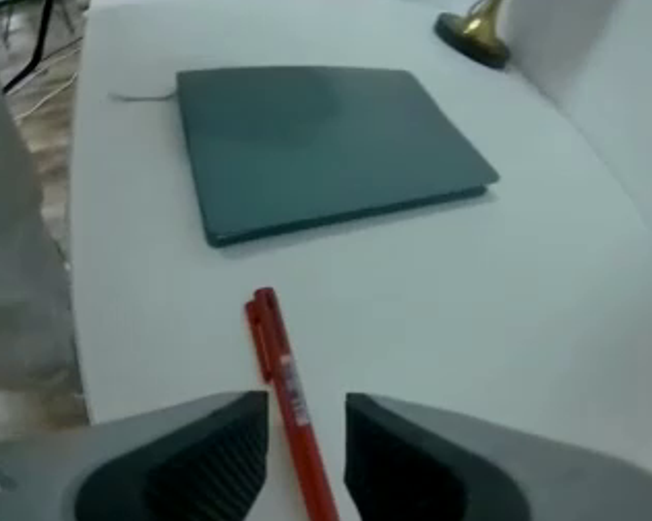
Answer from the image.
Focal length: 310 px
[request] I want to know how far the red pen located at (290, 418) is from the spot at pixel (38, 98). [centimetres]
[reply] 207.5cm or so.
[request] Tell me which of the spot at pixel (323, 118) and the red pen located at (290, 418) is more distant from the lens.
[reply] It would be the spot at pixel (323, 118).
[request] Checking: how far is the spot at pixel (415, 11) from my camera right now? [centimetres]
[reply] Looks like 44.0cm.
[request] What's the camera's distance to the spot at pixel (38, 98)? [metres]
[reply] That's 1.168m.
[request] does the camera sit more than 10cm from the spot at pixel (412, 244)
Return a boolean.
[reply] True
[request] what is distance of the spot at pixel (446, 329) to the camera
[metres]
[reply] It's 0.182m away.
